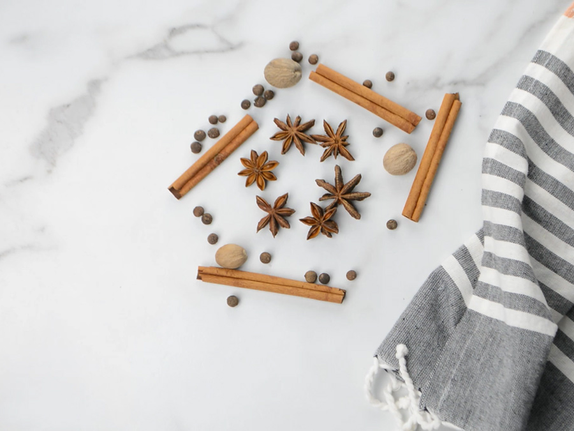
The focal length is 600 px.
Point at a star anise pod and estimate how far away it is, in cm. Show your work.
Location: (342, 193)
Edge pixels: (315, 179), (359, 212)
Size in the image = √((359 - 315)² + (212 - 179)²) = 55 px
Real size ≈ 2.9 cm
Distance from the camera = focal length · real size / size in the image = 600 · 2.9 / 55 = 31.6 cm
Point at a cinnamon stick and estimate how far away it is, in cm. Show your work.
Location: (271, 283)
Edge pixels: (199, 272), (344, 295)
Size in the image = √((344 - 199)² + (295 - 272)²) = 147 px
Real size ≈ 7.9 cm
Distance from the camera = focal length · real size / size in the image = 600 · 7.9 / 147 = 32.2 cm
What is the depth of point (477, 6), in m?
0.32
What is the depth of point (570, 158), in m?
0.27
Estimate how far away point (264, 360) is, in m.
0.33
